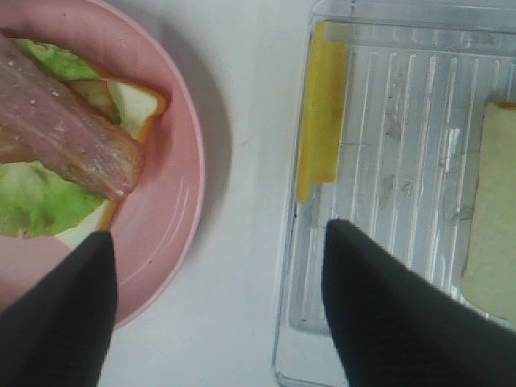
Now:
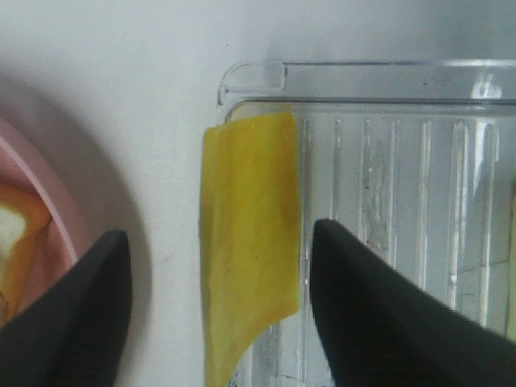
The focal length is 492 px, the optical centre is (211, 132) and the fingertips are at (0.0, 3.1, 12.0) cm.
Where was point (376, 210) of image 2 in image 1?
[394, 113]
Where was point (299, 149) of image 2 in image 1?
[347, 68]
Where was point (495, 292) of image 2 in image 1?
[469, 172]
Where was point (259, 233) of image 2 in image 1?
[317, 121]
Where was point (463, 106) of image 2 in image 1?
[458, 44]
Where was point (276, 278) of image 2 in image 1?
[323, 154]
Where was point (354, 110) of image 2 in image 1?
[386, 44]
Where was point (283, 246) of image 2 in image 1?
[330, 133]
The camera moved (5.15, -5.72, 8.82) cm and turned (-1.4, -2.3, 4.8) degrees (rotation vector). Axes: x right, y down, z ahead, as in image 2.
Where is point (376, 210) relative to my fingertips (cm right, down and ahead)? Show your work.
Same point in image 1: (394, 113)
Lens distortion: small
Corrected for the turn = (394, 113) rotated by (1.4, 2.3, -4.8) degrees = (414, 84)
Disparity in y = 84 - 210 = -126 px
Pixels from centre = 84 - 132 = -48 px
Depth = (focal length · move down - pixels from centre · move ahead) / disparity = (492 · (-5.72) - (-48) · 8.82) / (-126) = (-2814.24 - (-423.36)) / (-126) = -2390.88 / (-126) = 19.0 cm
Right of the camera = (x - centre x) · depth / focal length = (376 - 211) · 19.0 / 492 = 6.4 cm
Down from the camera = (y - centre y) · depth / focal length = (210 - 132) · 19.0 / 492 = 3.0 cm
Offset = (right, down, depth) - fingertips = (6.4, 3.0, 19.0) - (0.0, 3.1, 12.0) = (6.4, -0.1, 7.0) cm
Is that point where the fingertips would close? no
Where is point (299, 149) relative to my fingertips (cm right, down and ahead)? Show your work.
Same point in image 1: (347, 68)
Lens distortion: small
Corrected for the turn = (347, 68) rotated by (1.4, 2.3, -4.8) degrees = (363, 43)
Disparity in y = 43 - 149 = -106 px
Pixels from centre = 43 - 132 = -89 px
Depth = (focal length · move down - pixels from centre · move ahead) / disparity = (492 · (-5.72) - (-89) · 8.82) / (-106) = (-2814.24 - (-784.98)) / (-106) = -2029.26 / (-106) = 19.1 cm
Right of the camera = (x - centre x) · depth / focal length = (299 - 211) · 19.1 / 492 = 3.4 cm
Down from the camera = (y - centre y) · depth / focal length = (149 - 132) · 19.1 / 492 = 0.7 cm
Offset = (right, down, depth) - fingertips = (3.4, 0.7, 19.1) - (0.0, 3.1, 12.0) = (3.4, -2.4, 7.1) cm
Is that point where the fingertips would close? no
